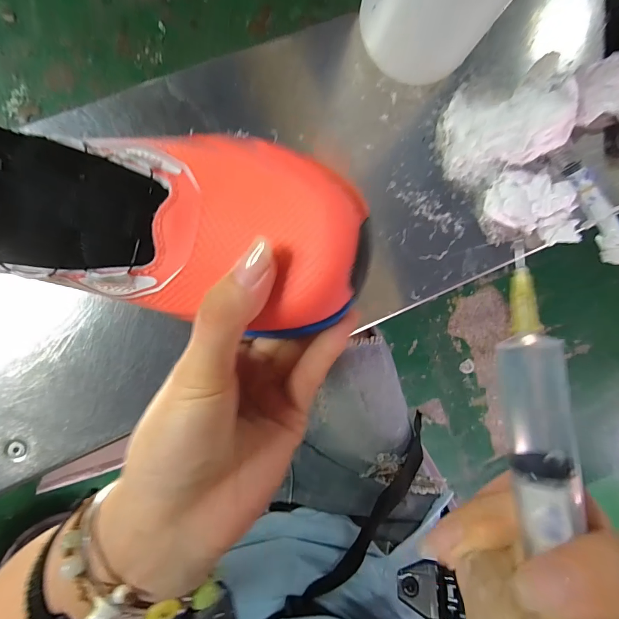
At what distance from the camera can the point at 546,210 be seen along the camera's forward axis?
0.284 meters

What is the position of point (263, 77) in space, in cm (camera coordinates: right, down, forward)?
(-3.6, -18.1, 27.0)

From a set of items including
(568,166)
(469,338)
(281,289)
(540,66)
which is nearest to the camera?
(281,289)

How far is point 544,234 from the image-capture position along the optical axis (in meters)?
0.292

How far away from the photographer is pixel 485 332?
1.085 meters

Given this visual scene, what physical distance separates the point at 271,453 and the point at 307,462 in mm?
251

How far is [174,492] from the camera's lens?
130 mm

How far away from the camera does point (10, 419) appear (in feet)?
0.830

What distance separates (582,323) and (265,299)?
1.353 m

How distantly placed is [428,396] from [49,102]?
1.080 metres

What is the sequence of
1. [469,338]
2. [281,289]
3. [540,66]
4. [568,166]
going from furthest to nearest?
[469,338], [568,166], [540,66], [281,289]

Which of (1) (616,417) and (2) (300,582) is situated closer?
(2) (300,582)

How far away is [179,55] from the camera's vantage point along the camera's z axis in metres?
0.290

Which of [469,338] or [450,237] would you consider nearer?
[450,237]

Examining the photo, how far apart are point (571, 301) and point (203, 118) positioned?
4.194 ft

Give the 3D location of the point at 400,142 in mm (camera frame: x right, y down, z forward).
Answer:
(75, -137, 283)

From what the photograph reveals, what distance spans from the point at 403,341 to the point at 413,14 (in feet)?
2.937

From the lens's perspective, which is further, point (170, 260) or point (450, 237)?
point (450, 237)

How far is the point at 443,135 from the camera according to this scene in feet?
0.927

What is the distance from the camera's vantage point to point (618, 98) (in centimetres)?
26.4

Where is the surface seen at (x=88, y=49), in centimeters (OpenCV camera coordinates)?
(-17.6, -20.7, 27.5)

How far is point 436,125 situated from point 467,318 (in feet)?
2.942

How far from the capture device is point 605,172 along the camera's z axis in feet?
1.051
